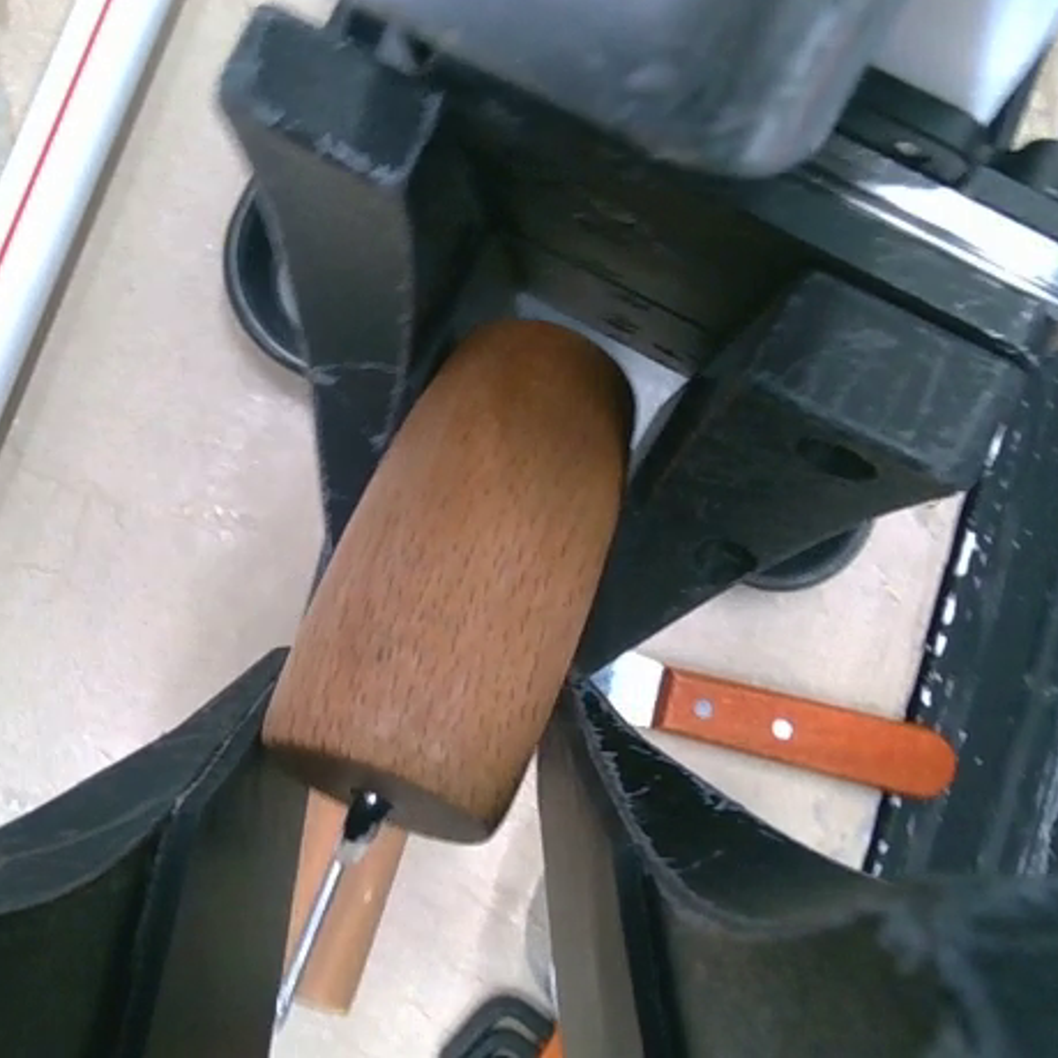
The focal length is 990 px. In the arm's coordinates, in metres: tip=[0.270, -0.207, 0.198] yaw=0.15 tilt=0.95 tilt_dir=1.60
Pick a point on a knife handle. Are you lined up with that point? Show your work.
Knife handle: pixel (803, 734)
Spot straight below the gripper: (423, 675)
Offset right in the image ≈ 0.157 m
Offset up in the image ≈ -0.034 m
Image right, in the arm's axes = (cos(yaw), sin(yaw)) = (cos(0.15), sin(0.15)) = (0.989, 0.149)
Image up, in the arm's axes = (-sin(yaw), cos(yaw)) = (-0.149, 0.989)
Move = offset right · image right + offset up · image up = 0.157 · (0.989, 0.149) + (-0.034) · (-0.149, 0.989) = (0.160, -0.010) m
New position = tip + move = (0.270, -0.207) + (0.160, -0.010) = (0.430, -0.217) m
Length of the move = √(0.160² + (-0.010)²) = 0.160 m
Lined up (within 0.02 m)? 0.160 ≥ 0.02, so no
